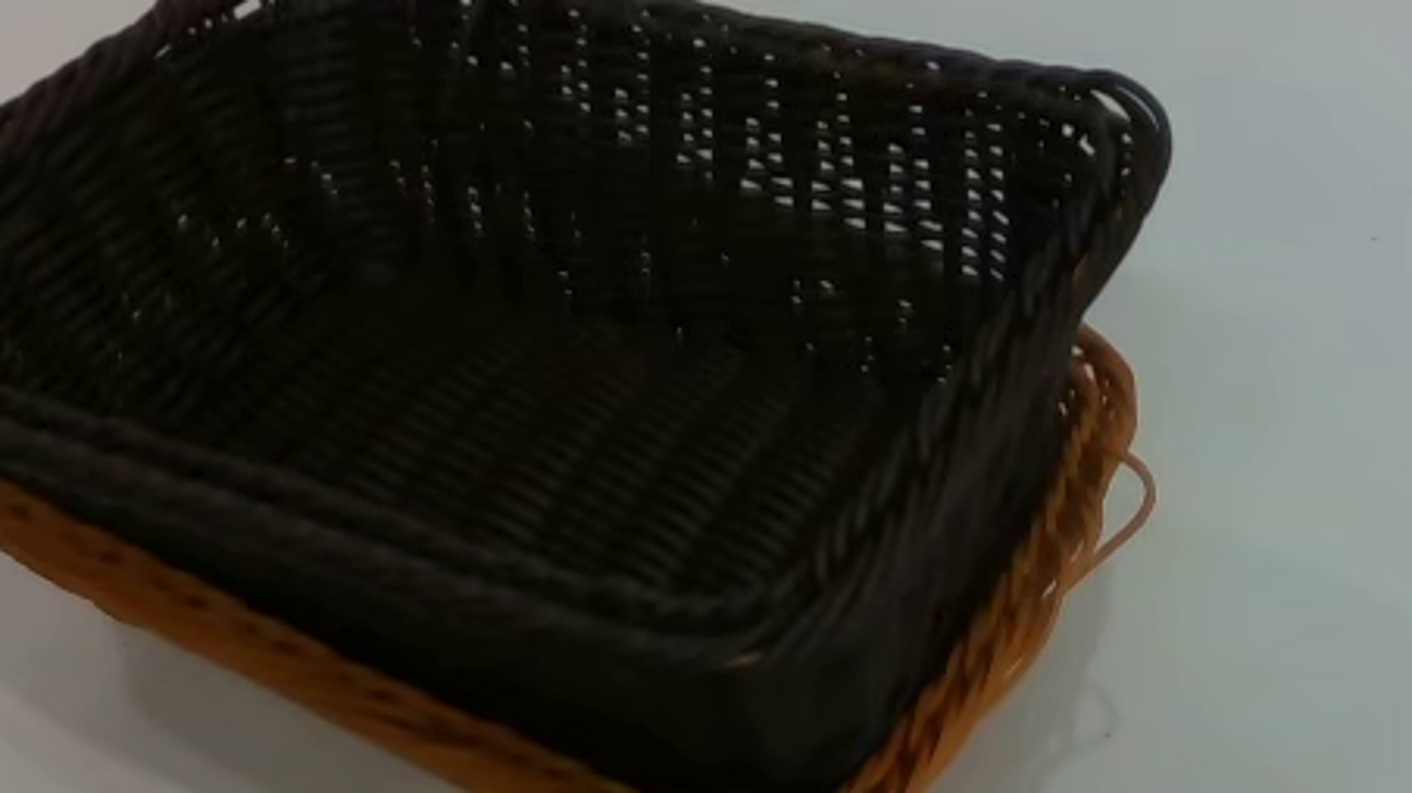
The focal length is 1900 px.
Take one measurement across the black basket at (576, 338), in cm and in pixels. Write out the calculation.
True size ~ 30.0 cm
Edges: (5, 107), (1042, 492)
Size in the image = sqrt((1042 - 5)**2 + (492 - 107)**2) = 1106 px
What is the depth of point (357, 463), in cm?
55.7
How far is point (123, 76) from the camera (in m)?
0.531
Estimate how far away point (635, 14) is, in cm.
52.5
